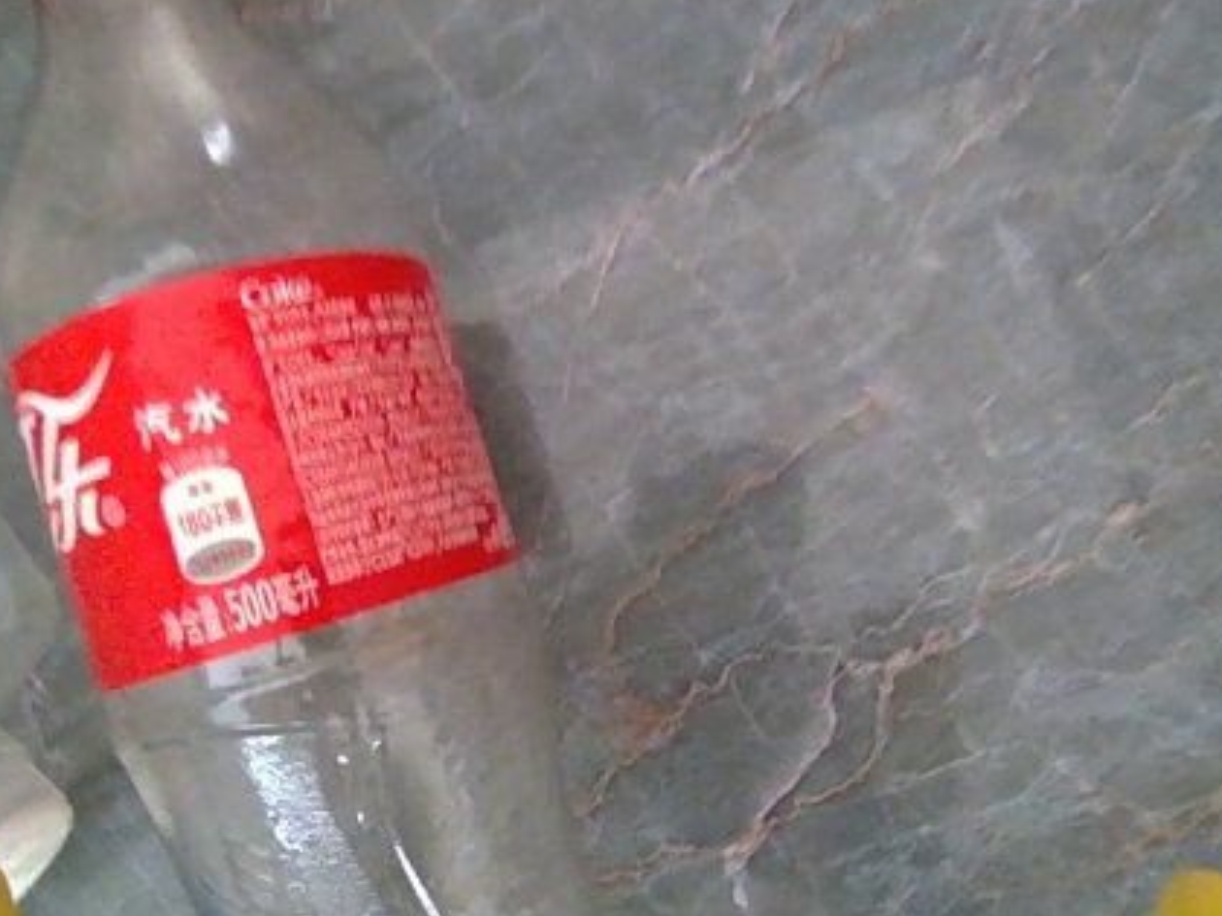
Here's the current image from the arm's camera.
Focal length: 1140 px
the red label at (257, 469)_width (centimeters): 5.7
